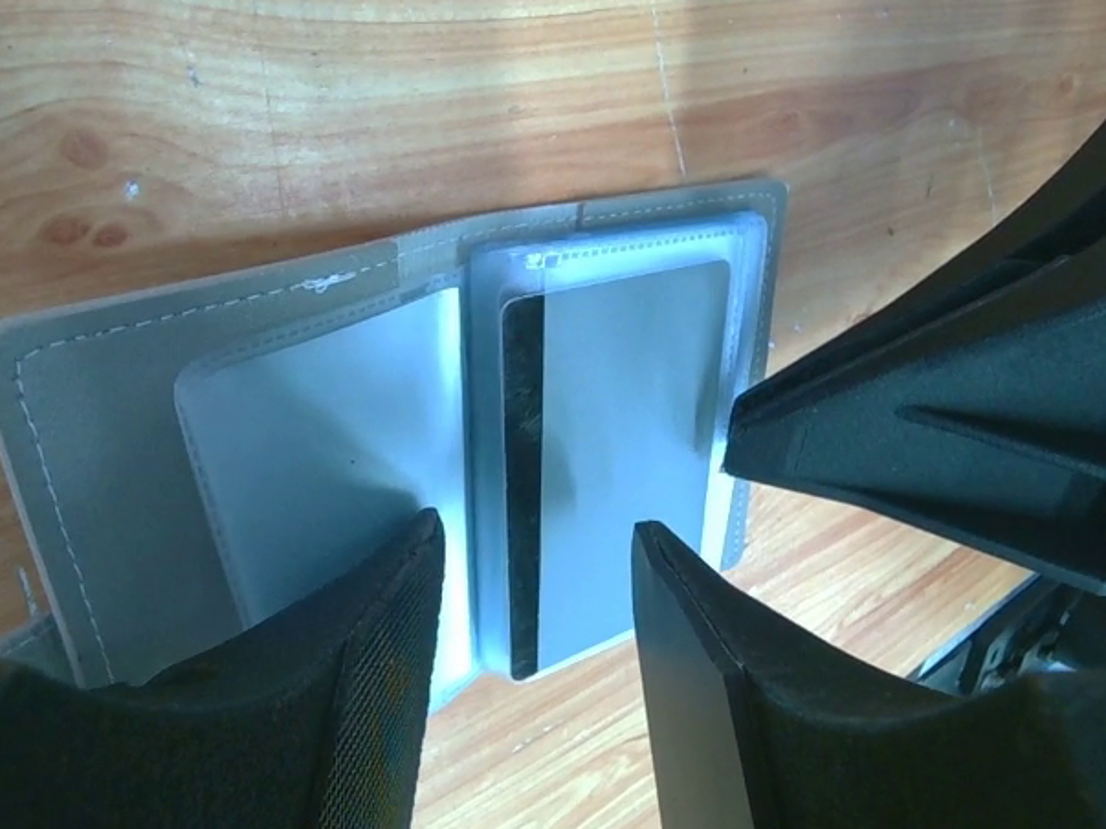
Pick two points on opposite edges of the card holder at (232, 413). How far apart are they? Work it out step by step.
Real size ≈ 13.5 cm
Edges: (34, 553), (729, 400)
Size in the image = sqrt((729 - 34)^2 + (553 - 400)^2) = 712 px
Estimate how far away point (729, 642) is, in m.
0.087
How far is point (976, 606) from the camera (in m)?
0.400
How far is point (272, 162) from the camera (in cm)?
11.6
